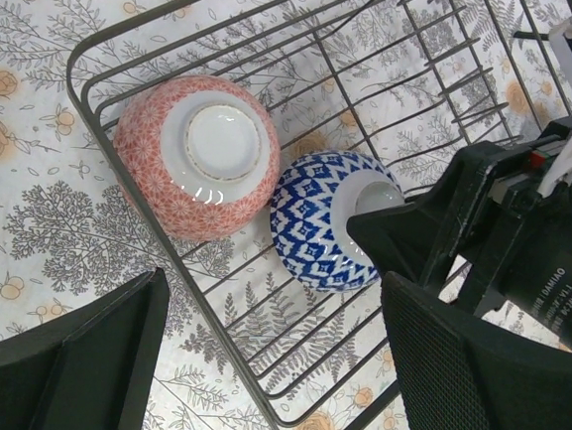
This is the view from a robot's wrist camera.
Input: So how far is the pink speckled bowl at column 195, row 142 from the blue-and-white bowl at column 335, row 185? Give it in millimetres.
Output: 102
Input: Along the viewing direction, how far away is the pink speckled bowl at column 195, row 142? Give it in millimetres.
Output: 247
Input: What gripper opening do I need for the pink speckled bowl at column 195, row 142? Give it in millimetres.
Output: 94
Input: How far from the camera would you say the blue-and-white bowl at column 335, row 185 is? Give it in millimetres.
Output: 296
